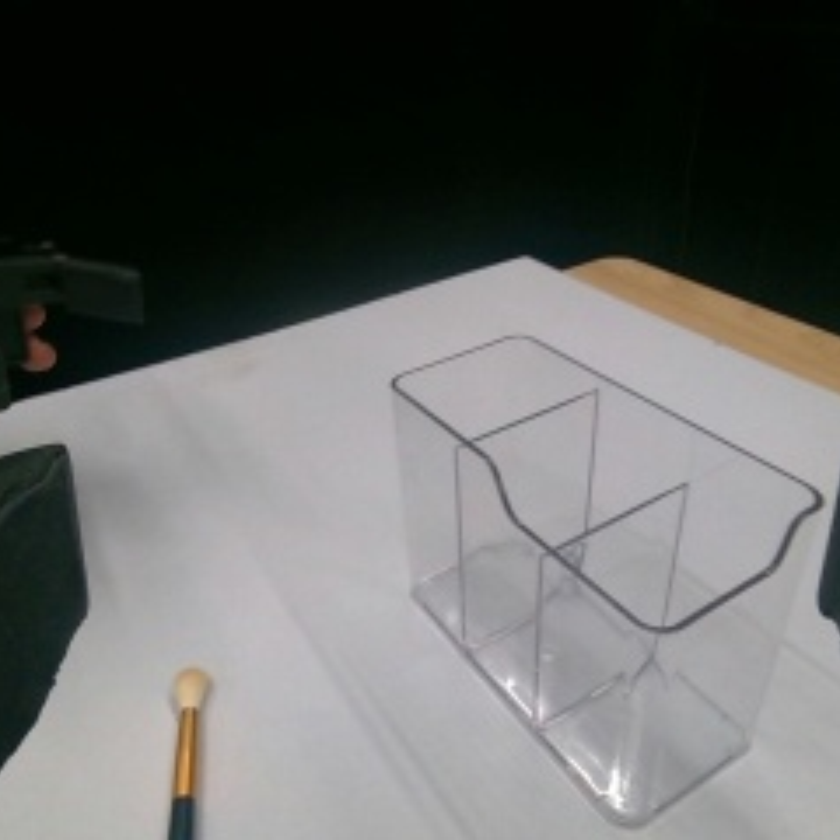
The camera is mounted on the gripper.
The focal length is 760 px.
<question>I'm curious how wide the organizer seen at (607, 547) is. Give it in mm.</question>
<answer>132</answer>
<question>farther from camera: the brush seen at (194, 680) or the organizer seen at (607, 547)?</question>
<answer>brush</answer>
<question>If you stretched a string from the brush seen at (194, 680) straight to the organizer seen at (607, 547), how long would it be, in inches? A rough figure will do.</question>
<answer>6</answer>
